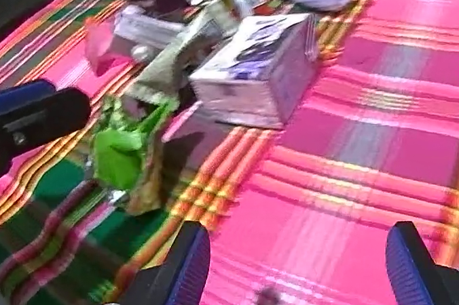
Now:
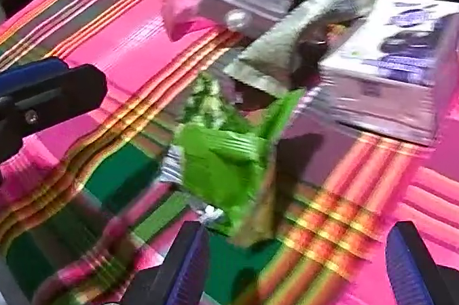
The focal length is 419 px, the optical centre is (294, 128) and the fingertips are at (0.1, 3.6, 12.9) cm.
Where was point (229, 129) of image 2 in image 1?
[126, 131]
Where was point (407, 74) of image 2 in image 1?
[249, 73]
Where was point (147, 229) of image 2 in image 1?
[76, 215]
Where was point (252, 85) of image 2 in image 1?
[148, 101]
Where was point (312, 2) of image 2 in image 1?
[187, 31]
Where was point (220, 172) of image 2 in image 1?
[118, 162]
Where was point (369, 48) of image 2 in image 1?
[228, 60]
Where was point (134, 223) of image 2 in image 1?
[67, 212]
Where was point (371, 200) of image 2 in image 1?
[234, 174]
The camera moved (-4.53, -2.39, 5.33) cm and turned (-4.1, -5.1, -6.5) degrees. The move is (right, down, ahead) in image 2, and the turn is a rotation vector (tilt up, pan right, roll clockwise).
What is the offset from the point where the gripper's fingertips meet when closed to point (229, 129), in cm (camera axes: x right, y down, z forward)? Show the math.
Same point in image 1: (126, 131)
Lens distortion: too large to triangulate
Depth ≈ 17.5 cm
Right of the camera = (x − centre x) × depth ÷ focal length = (229 − 294) × 17.5 ÷ 419 = -2.7 cm
Down from the camera = (y − centre y) × depth ÷ focal length = (129 − 128) × 17.5 ÷ 419 = 0.0 cm
From the fingertips = (right, down, depth) − fingertips = (-2.7, 0.0, 17.5) − (0.1, 3.6, 12.9) = (-2.8, -3.6, 4.6) cm
Is that point where the fingertips would close? no
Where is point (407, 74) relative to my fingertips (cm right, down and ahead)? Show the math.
Same point in image 1: (249, 73)
Lens distortion: small
Corrected for the turn = (249, 73) rotated by (4.1, 5.1, 6.5) degrees = (294, 40)
Disparity in x = 294 − 407 = -113 px
Pixels from centre = 294 − 294 = 0 px
Depth = (focal length × move right − pixels from centre × move ahead) ÷ disparity = (419 × (-4.53) − 0 × 5.33) ÷ (-113) = (-1898.07 − 0) ÷ (-113) = -1898.07 ÷ (-113) = 16.8 cm
Right of the camera ≈ 4.7 cm
Down from the camera ≈ -2.3 cm
From the fingertips = (right, down, depth) − fingertips = (4.7, -2.3, 16.8) − (0.1, 3.6, 12.9) = (4.6, -5.9, 3.9) cm
Is that point where the fingertips would close? no
